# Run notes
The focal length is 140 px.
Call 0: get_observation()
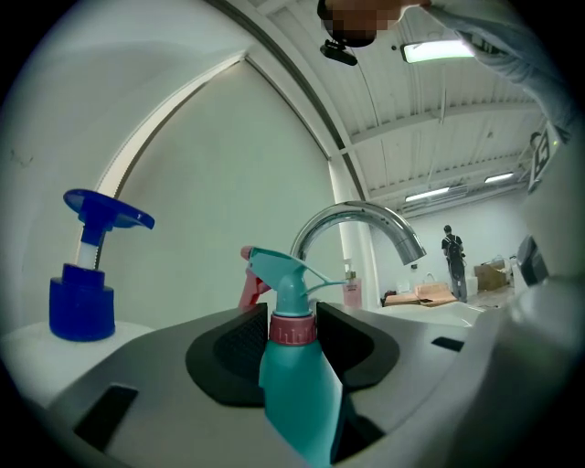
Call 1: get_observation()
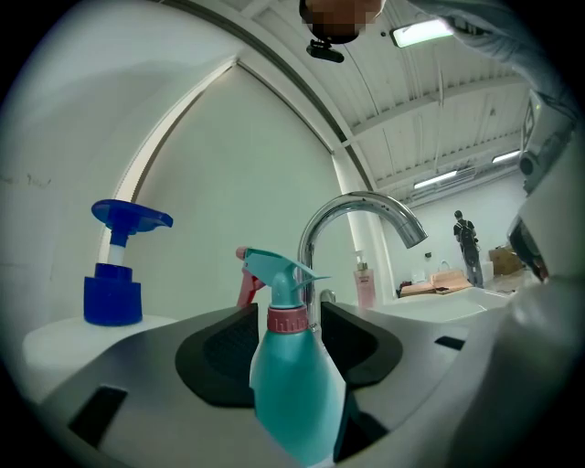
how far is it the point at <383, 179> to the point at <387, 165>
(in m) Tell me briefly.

Looks like 0.491 m.

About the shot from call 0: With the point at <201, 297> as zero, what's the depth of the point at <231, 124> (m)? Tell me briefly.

By about 0.186 m.

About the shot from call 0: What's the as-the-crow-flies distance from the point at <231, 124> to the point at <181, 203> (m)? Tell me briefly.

0.418 m

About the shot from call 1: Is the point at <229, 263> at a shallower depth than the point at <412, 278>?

Yes

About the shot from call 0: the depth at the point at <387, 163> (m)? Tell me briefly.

2.249 m.

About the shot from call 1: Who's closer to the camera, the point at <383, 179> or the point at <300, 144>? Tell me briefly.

The point at <300, 144>, it seems.

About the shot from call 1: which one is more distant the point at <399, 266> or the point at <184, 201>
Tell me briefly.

The point at <399, 266>, by depth.

